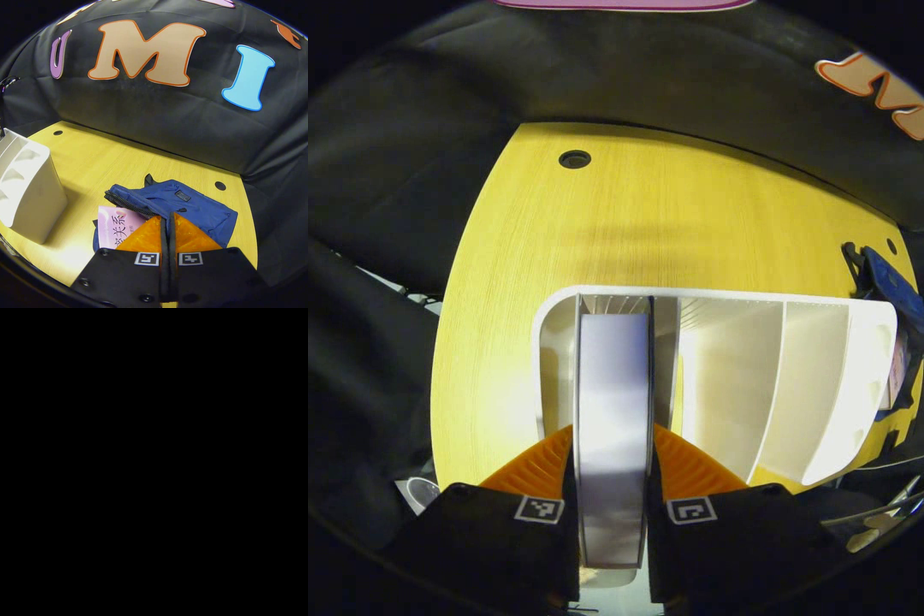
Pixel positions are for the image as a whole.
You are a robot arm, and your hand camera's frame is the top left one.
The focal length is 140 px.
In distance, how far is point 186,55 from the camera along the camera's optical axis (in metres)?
0.323

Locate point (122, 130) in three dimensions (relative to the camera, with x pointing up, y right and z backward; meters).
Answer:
(0.123, -0.145, -0.606)

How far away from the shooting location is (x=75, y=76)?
44.7 cm

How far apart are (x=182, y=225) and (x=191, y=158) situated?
51.5 cm

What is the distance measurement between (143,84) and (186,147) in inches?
13.16

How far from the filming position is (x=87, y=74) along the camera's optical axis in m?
0.438

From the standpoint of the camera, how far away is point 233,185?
1.693ft

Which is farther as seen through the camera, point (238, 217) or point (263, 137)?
point (263, 137)

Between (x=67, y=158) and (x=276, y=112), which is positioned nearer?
(x=276, y=112)

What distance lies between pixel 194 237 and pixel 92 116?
0.673m

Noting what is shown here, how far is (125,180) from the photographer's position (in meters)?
0.441

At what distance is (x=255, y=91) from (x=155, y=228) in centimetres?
50.5

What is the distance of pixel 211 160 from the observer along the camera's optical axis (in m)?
0.573

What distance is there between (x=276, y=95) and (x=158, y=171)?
55.4cm

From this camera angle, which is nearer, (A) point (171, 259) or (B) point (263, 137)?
(A) point (171, 259)

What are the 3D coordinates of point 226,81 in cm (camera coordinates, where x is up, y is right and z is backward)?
(27.2, 22.4, -34.0)

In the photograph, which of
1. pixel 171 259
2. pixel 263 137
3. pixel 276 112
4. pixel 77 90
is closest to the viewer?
pixel 171 259

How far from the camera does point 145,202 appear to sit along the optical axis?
154 mm

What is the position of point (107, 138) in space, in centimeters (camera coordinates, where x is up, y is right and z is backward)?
(8.5, -23.2, -64.6)

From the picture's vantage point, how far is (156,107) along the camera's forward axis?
489mm

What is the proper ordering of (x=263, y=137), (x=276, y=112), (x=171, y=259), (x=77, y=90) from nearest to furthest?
(x=171, y=259), (x=276, y=112), (x=263, y=137), (x=77, y=90)

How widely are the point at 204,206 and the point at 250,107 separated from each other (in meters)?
0.411

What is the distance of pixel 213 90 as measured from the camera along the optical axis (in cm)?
37.5
